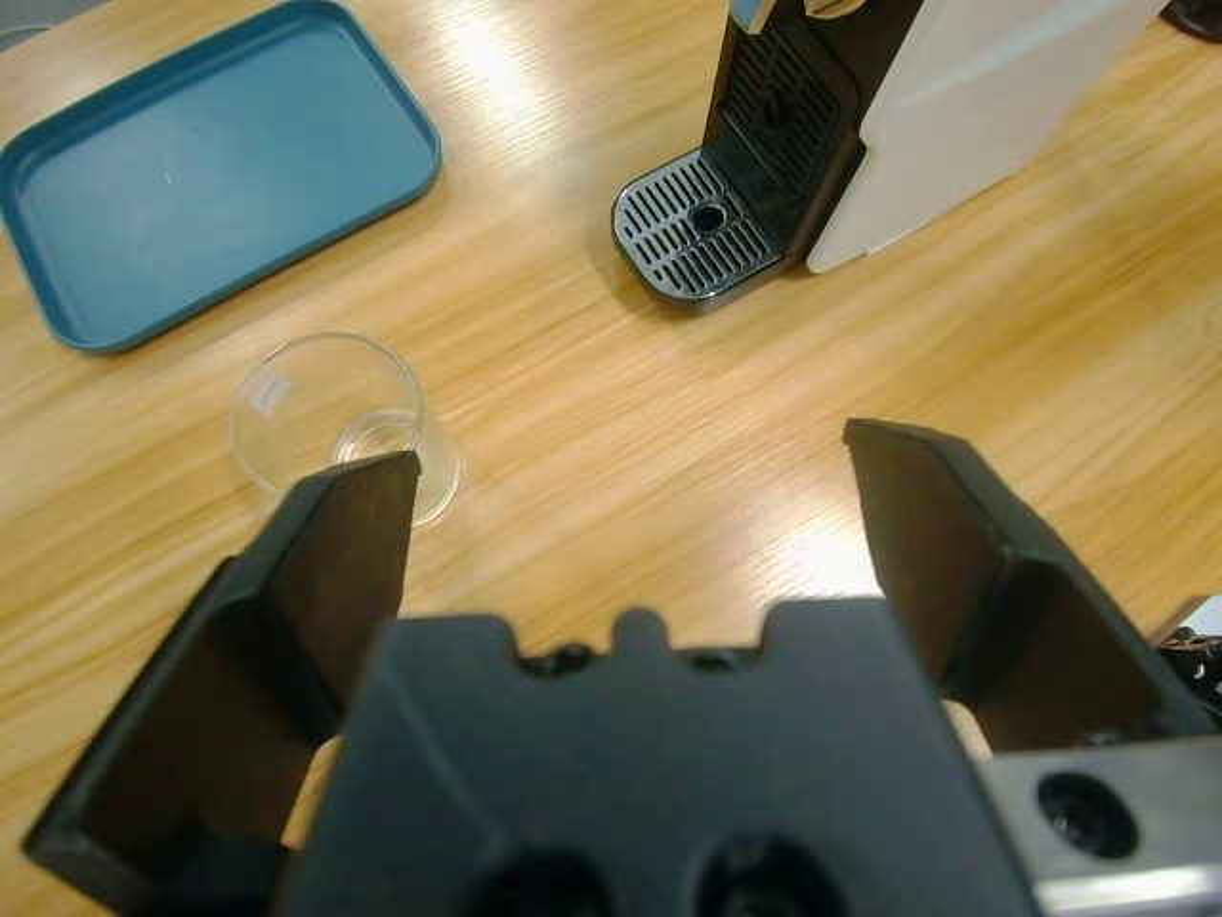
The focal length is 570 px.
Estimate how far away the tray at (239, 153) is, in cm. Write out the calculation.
Real span ≈ 24.2 cm
Edges: (23, 267), (394, 73)
Apparent span = sqrt((394 - 23)^2 + (267 - 73)^2) = 419 px
Distance = focal length * real span / apparent span = 570 * 24.2 / 419 = 32.9 cm
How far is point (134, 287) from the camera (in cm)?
31.5
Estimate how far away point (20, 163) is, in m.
0.323
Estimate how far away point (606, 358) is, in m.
0.323
